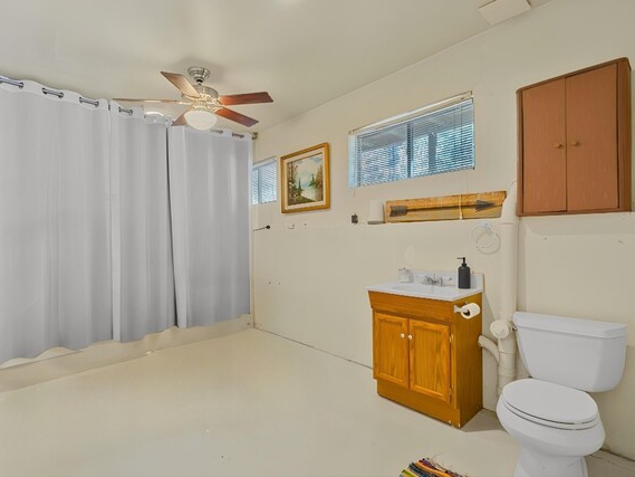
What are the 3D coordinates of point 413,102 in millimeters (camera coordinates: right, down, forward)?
(817, -1166, 2881)

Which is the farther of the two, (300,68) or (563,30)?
(300,68)

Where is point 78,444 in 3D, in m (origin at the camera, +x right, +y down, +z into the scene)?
(-1.48, 1.27, 2.03)

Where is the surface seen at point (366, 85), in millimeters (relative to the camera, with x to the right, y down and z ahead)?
(467, -1469, 3220)

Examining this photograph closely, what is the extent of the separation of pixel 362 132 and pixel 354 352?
2.18 metres

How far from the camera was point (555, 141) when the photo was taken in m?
2.03

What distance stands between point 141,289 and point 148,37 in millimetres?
2324

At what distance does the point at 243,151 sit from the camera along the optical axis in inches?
172

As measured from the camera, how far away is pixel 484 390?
2.43 metres

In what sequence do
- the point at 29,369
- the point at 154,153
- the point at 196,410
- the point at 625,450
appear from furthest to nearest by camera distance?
1. the point at 154,153
2. the point at 29,369
3. the point at 196,410
4. the point at 625,450

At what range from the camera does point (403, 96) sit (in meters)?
2.95

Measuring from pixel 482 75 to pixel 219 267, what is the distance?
3.30 meters

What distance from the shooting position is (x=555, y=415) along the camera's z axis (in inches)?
59.5

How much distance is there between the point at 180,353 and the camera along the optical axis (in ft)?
11.9

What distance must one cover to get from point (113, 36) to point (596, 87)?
3055 millimetres

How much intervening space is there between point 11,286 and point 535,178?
4.00m

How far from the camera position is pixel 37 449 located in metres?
1.98

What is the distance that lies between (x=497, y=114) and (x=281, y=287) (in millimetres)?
2867

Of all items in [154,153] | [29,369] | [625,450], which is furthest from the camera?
[154,153]

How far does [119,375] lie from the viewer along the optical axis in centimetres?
305

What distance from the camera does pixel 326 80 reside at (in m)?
3.09

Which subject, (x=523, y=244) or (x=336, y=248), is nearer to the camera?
(x=523, y=244)

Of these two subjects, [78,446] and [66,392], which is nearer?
[78,446]
